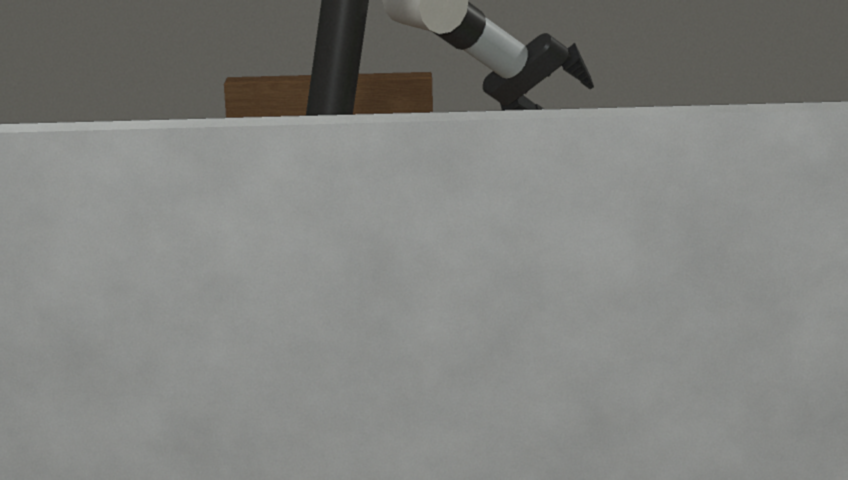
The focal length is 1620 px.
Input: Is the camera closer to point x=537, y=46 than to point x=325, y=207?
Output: no
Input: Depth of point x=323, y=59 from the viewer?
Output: Estimated at 1.63 m.
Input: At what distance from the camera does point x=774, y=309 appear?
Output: Looks like 1.01 m.
